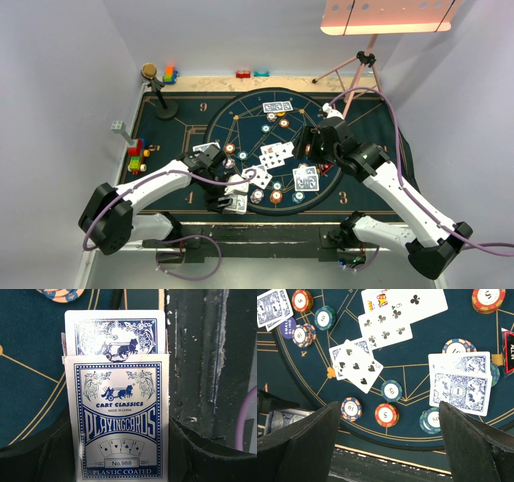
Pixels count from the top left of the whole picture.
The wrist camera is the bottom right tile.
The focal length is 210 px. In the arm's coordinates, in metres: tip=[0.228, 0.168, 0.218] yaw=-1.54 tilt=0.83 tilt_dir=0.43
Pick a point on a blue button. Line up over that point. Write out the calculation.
Blue button: at (287, 328)
Where the gripper would land: (436, 390)
Gap right in the image ≈ -0.302 m
Gap up in the image ≈ 0.118 m
Image right, in the arm's axes = (cos(yaw), sin(yaw)) = (cos(-1.54), sin(-1.54)) = (0.031, -1.000)
Image up, in the arm's axes = (-sin(yaw), cos(yaw)) = (1.000, 0.031)
Move = gap right × image right + gap up × image up = -0.302 × (0.031, -1.000) + 0.118 × (1.000, 0.031) = (0.109, 0.306) m
Target = tip + move = (0.228, 0.168) + (0.109, 0.306) = (0.337, 0.474) m
Distance to move = √(0.109² + 0.306²) = 0.325 m
Lined up before moving (within 0.02 m)? 0.325 ≥ 0.02, so no
